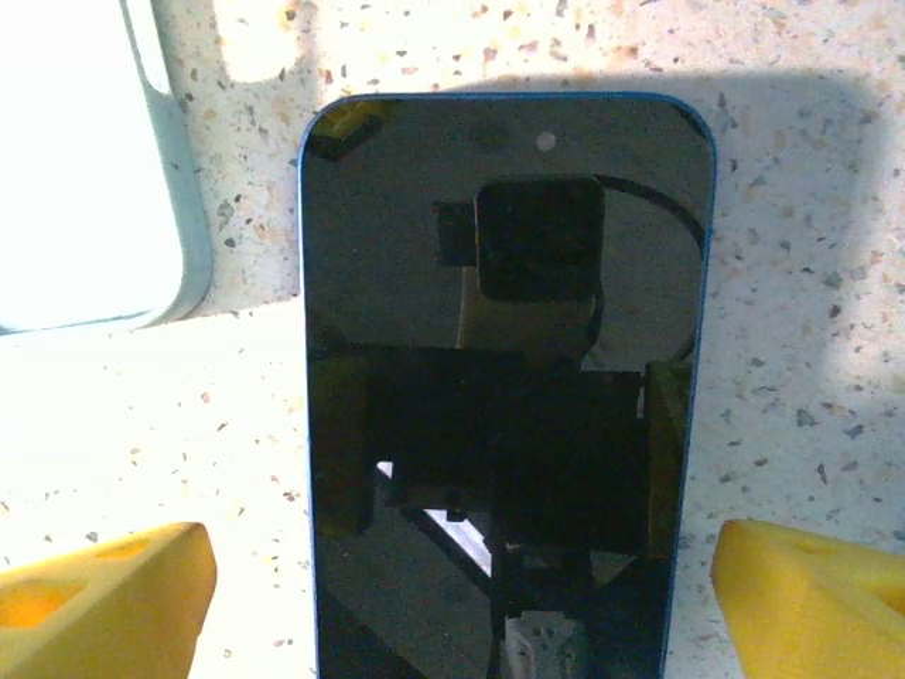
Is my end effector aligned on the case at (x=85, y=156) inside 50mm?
Nope

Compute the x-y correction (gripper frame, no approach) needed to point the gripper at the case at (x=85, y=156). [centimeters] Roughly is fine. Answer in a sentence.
To line the gripper up with the case at (x=85, y=156) in its own frame, it should move 7cm left and 6cm up.

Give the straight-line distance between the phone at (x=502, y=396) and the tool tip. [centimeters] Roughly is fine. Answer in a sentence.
From the fingertips, the distance to the phone at (x=502, y=396) comes to 3cm.

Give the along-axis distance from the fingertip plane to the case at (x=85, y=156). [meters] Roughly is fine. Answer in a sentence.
Only counting the approach direction, the case at (x=85, y=156) is forward of the fingertip plane by 0.04m.

